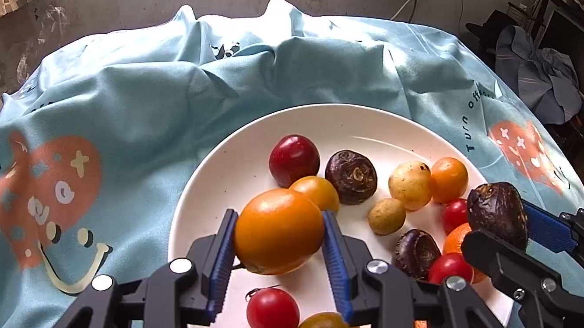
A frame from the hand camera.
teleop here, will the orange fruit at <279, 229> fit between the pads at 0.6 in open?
No.
